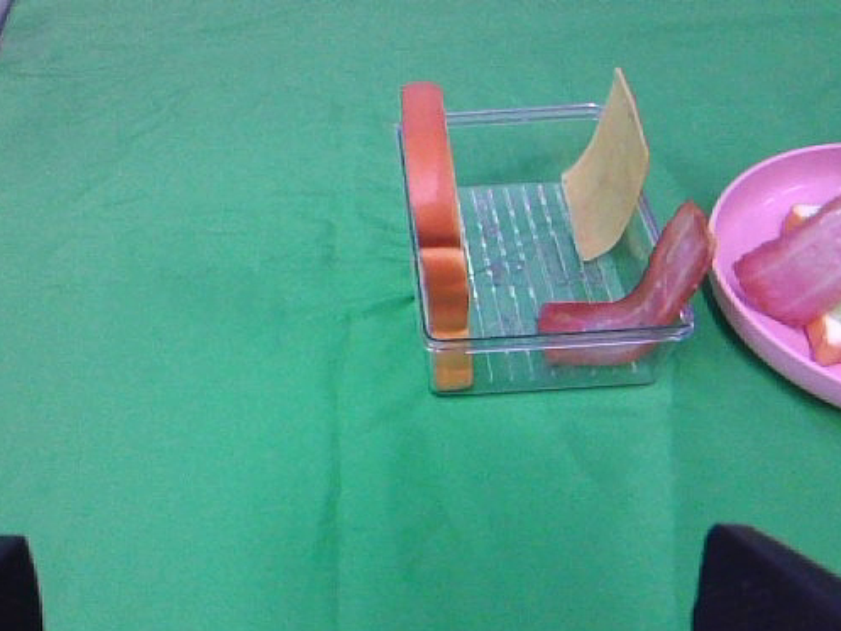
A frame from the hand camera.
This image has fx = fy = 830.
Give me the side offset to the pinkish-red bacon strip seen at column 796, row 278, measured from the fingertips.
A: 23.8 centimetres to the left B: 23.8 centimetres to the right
B
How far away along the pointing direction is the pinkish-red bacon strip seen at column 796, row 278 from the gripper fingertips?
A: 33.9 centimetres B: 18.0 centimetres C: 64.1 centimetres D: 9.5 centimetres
A
